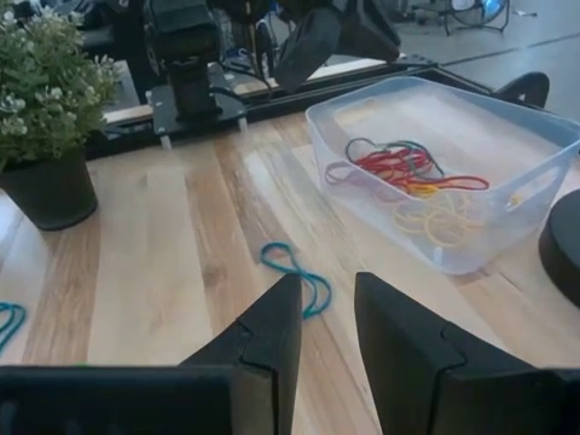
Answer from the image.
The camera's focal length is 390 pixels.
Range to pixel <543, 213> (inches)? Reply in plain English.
In this image, the depth of pixel <543, 213> is roughly 12.5 inches.

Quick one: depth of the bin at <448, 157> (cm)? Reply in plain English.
The bin at <448, 157> is at a depth of 42.8 centimeters.

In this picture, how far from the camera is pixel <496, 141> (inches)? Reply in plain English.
In this image, the depth of pixel <496, 141> is roughly 17.4 inches.

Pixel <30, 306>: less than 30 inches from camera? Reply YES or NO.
YES

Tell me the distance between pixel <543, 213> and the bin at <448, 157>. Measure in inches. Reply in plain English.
As the crow flies, pixel <543, 213> to the bin at <448, 157> is 5.2 inches.

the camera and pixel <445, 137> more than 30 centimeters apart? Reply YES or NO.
YES

